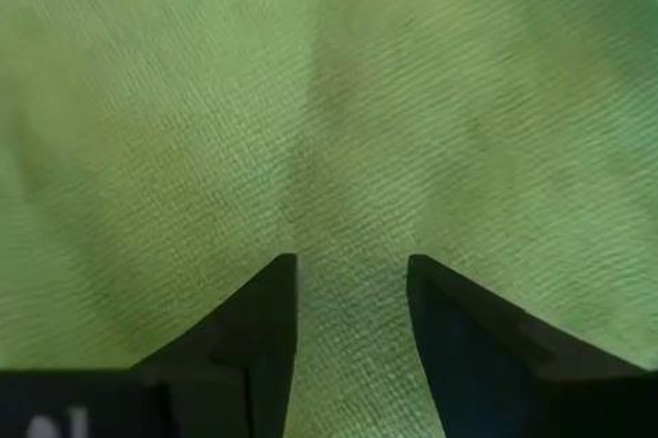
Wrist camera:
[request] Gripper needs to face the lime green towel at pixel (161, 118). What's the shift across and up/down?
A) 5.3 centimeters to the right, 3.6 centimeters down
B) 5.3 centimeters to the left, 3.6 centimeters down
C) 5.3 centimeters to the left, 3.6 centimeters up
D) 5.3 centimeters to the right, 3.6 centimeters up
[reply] C)
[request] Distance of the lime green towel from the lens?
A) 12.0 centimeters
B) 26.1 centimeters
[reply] A)
